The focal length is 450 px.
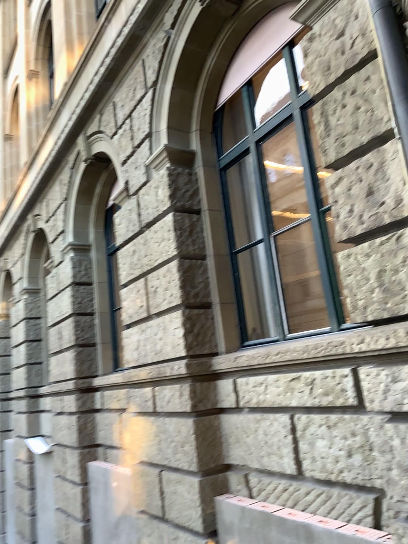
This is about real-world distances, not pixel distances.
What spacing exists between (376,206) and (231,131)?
2802mm

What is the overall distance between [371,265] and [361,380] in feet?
2.45

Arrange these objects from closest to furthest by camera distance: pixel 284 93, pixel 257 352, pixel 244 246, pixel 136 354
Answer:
pixel 257 352, pixel 284 93, pixel 244 246, pixel 136 354

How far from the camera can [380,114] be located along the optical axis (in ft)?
8.33

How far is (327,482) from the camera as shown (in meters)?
3.15

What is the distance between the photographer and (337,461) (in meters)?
3.05

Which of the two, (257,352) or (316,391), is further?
(257,352)

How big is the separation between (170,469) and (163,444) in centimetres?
24

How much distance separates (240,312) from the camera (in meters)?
4.63

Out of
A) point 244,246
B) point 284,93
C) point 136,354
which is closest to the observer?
point 284,93

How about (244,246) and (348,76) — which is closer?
(348,76)

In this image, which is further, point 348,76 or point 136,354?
point 136,354

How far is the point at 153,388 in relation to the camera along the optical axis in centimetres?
468

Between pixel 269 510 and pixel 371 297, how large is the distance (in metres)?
1.90

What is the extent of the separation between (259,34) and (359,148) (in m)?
2.69

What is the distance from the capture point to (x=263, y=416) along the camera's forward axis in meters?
3.77

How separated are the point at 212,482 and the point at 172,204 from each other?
8.81ft

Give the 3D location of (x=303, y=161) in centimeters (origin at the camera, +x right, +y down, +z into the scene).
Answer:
(86, -89, 384)

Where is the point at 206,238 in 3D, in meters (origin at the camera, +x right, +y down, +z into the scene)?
(0.03, -0.30, 4.73)

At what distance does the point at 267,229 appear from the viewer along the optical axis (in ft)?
14.0

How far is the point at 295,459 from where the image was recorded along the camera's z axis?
3451 millimetres

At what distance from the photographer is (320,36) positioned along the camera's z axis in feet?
9.73

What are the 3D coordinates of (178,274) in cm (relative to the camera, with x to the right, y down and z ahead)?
(-24, 8, 447)
